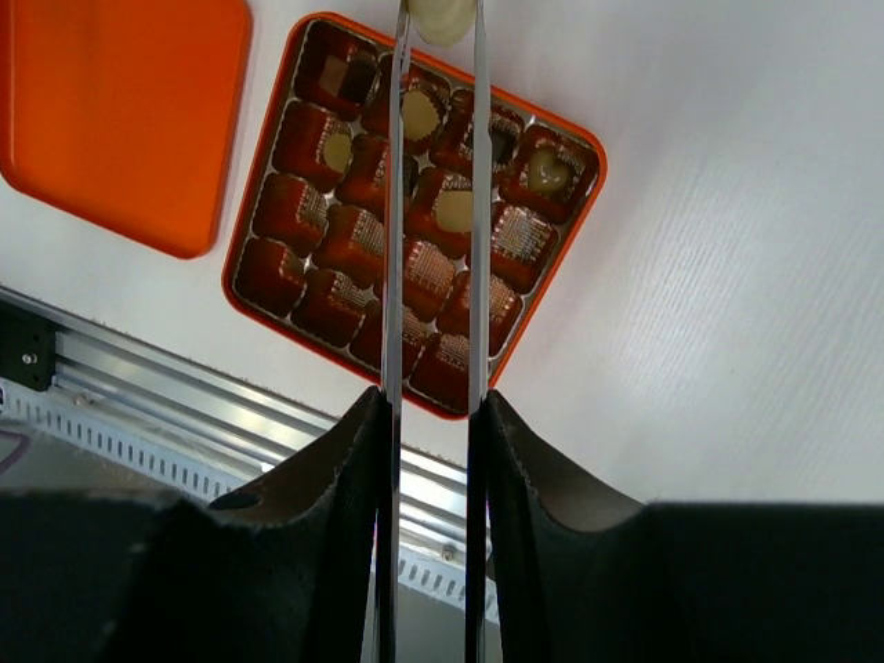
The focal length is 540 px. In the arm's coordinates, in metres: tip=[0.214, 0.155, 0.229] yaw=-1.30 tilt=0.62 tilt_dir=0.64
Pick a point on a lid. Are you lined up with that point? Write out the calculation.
Lid: pixel (120, 90)
Spot straight below the gripper: (520, 266)
Gap right in the picture: about -0.283 m
Gap up in the picture: about 0.109 m
Picture right, in the arm's axes = (cos(yaw), sin(yaw)) = (cos(-1.30), sin(-1.30)) = (0.267, -0.964)
Picture up, in the arm's axes = (-sin(yaw), cos(yaw)) = (0.964, 0.267)
Move = gap right * picture right + gap up * picture up = -0.283 * (0.267, -0.964) + 0.109 * (0.964, 0.267) = (0.030, 0.302) m
Target = tip + move = (0.214, 0.155) + (0.030, 0.302) = (0.244, 0.457) m
Length of the move = sqrt(0.030^2 + 0.302^2) = 0.303 m
Lined up (within 0.02 m)? 0.303 >= 0.02, so no
